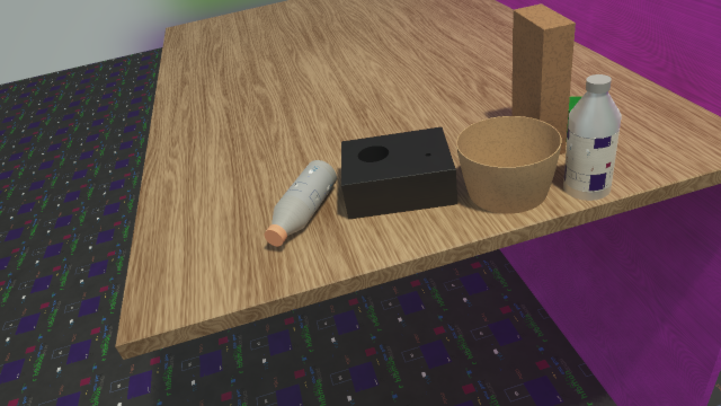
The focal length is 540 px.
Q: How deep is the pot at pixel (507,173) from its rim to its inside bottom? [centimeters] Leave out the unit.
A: 8.7
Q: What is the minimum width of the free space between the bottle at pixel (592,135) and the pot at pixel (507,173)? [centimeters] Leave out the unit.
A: 0.9
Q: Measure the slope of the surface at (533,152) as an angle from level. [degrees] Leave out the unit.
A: 79
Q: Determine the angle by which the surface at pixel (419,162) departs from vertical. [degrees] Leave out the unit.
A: 90
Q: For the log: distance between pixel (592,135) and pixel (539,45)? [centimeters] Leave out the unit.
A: 16.1
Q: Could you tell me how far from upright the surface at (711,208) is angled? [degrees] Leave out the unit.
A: 0
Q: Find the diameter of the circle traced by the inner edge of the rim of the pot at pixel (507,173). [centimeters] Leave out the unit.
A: 14.3
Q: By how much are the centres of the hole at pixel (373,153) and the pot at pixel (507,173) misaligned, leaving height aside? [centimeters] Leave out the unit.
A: 20.4
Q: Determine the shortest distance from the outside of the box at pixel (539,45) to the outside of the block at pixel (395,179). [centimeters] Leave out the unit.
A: 13.8
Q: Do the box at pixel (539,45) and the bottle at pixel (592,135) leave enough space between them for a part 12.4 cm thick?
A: no
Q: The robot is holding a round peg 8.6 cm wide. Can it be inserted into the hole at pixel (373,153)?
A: no
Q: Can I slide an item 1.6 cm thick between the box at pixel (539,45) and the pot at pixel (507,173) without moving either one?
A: yes
